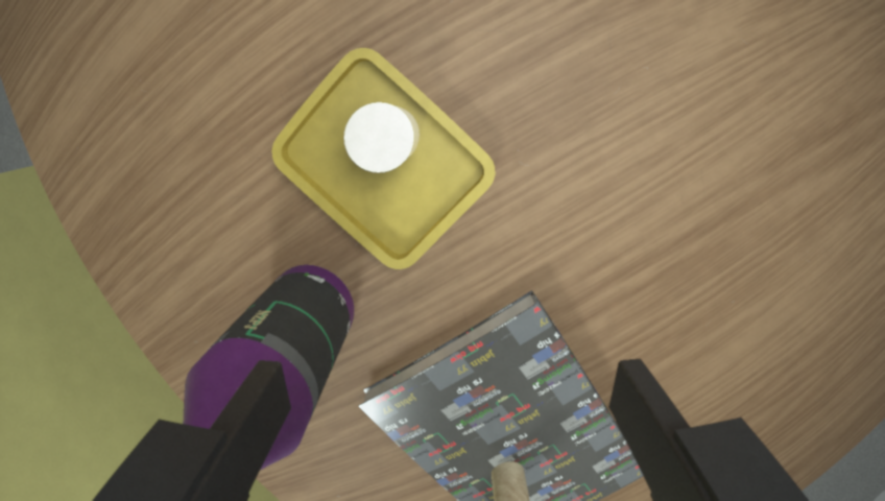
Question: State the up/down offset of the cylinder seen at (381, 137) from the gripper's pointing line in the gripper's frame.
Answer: Up: 5.7 cm

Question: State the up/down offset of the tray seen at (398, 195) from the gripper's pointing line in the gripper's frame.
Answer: Up: 2.0 cm

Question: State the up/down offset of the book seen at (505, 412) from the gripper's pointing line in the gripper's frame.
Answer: Down: 12.9 cm

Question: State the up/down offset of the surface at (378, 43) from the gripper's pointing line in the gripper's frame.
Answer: Up: 11.4 cm

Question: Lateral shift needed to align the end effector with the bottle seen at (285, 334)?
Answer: Left: 7.8 cm

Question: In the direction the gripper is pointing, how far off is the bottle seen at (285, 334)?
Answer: 8.4 cm

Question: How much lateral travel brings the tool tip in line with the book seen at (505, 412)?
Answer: Right: 4.1 cm

